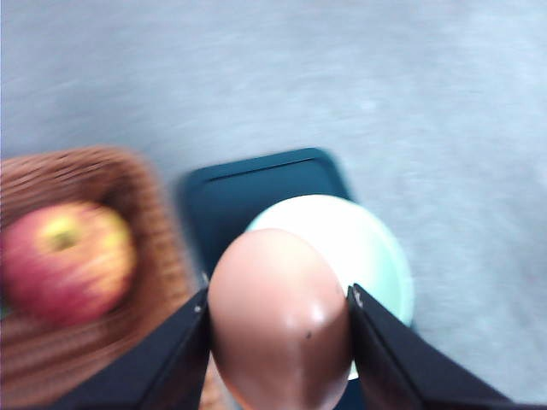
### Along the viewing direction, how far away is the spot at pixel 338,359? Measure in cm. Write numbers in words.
Ten centimetres.

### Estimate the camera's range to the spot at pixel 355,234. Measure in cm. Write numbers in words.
Thirty-three centimetres.

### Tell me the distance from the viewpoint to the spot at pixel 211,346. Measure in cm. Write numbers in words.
Eleven centimetres.

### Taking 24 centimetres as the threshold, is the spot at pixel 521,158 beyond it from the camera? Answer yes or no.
Yes.

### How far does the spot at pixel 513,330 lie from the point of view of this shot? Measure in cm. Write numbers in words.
Forty centimetres.

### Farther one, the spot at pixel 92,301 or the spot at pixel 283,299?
The spot at pixel 92,301.

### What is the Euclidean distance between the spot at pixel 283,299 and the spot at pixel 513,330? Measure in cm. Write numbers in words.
Forty centimetres.

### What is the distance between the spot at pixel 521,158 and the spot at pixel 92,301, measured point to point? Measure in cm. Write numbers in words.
Fifty-four centimetres.

